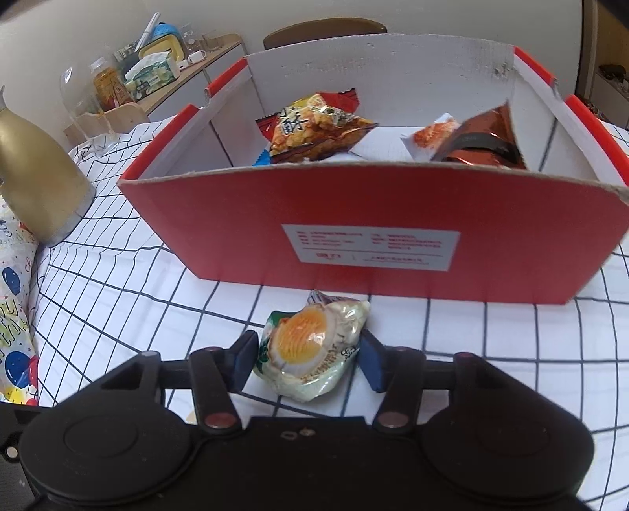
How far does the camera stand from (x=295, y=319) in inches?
5.18

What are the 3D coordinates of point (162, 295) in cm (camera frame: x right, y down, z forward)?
(-12.2, 2.3, 22.2)

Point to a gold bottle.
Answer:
(35, 177)

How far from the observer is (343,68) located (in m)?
0.235

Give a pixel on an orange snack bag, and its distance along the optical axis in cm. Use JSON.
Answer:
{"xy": [319, 126], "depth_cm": 20.4}

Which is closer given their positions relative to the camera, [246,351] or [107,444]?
[107,444]

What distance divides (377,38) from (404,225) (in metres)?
0.212

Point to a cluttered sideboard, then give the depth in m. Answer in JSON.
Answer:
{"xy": [157, 79], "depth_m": 0.597}

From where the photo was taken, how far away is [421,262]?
13.5 cm

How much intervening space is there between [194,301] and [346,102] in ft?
0.726

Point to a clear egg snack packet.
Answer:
[311,346]

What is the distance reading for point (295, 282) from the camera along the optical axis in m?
0.187

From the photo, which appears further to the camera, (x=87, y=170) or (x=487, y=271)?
(x=87, y=170)

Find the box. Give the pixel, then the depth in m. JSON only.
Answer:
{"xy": [236, 220], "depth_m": 0.138}

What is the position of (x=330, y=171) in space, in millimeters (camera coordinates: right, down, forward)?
(7, -33, 97)

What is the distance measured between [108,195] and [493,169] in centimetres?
48.0

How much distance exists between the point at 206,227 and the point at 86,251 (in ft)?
0.895

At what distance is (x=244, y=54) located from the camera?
84.7 centimetres

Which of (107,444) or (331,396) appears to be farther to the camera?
(331,396)

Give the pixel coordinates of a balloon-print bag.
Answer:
(12, 315)

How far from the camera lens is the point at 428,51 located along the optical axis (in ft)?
0.647

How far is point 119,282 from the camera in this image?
0.814 ft

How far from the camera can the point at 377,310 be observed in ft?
0.572
